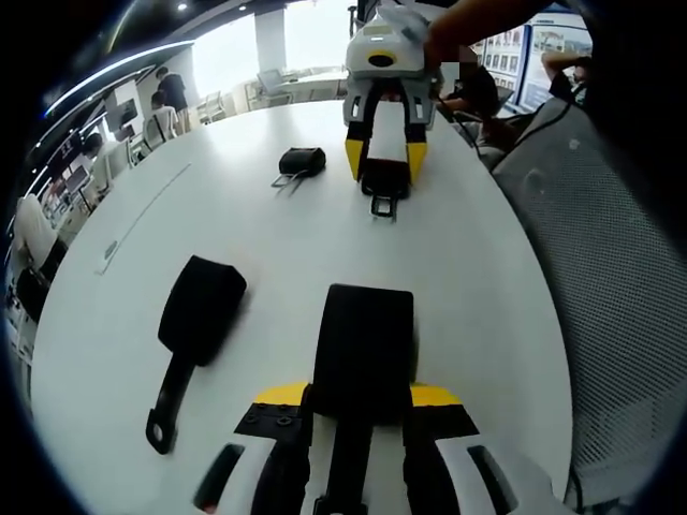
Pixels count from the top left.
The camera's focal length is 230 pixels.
the spot at x=355, y=87 camera distance: 19.1 cm.
more distant: the spot at x=457, y=401 or the spot at x=176, y=209: The spot at x=176, y=209.
range to the spot at x=275, y=420: 6.8 cm.
the spot at x=451, y=326 camera depth: 14.1 cm.
closer to viewer the spot at x=292, y=398 vs the spot at x=458, y=233: The spot at x=292, y=398.
